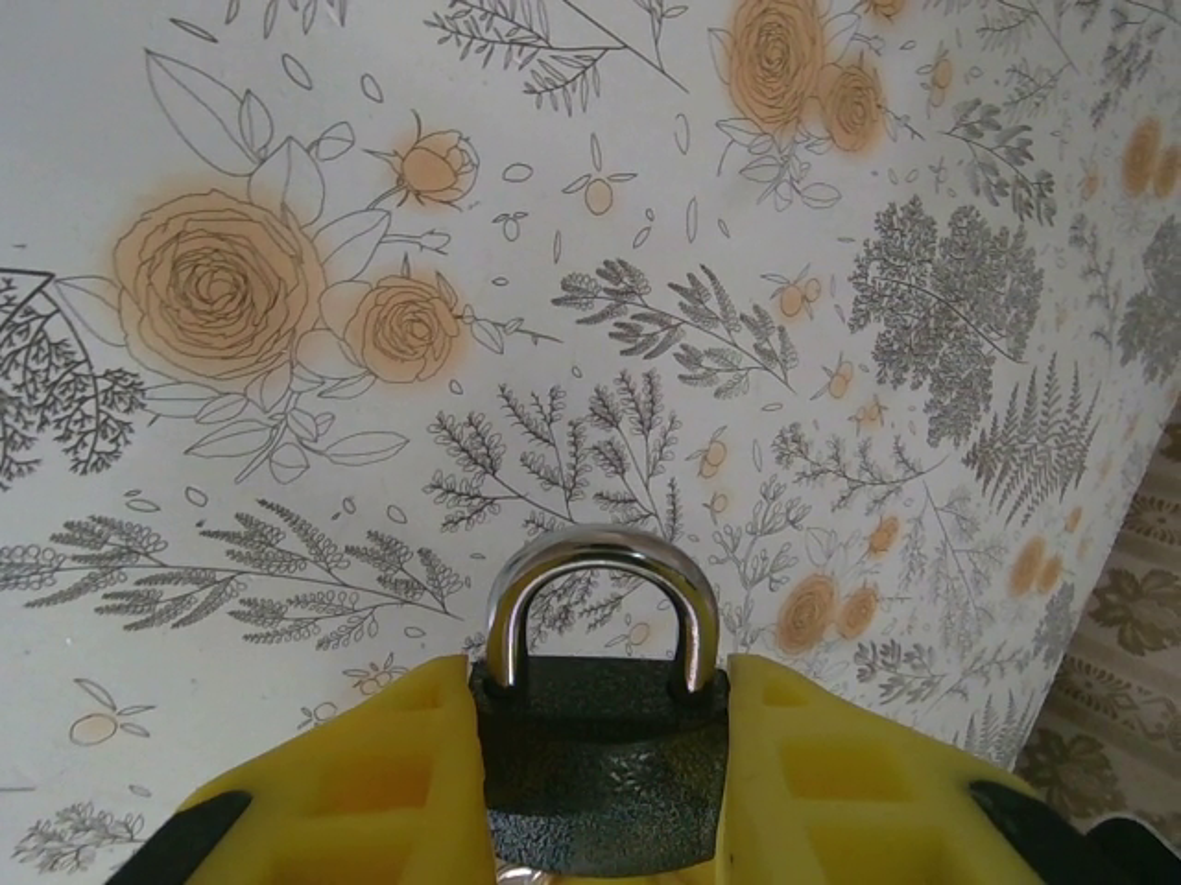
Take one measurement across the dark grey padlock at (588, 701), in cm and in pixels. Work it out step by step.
True size: about 2.9 cm
Edges: (475, 701), (726, 701)
Apparent size = 726 - 475 = 251 px
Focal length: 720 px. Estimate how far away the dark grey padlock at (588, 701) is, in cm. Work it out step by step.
Depth = focal length * true size / apparent size = 720 * 2.9 / 251 = 8.3 cm
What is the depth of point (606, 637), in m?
0.248
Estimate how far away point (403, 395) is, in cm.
18.2
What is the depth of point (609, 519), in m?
0.233
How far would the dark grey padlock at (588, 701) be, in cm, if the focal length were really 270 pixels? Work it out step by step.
Depth = focal length * true size / apparent size = 270 * 2.9 / 251 = 3.1 cm
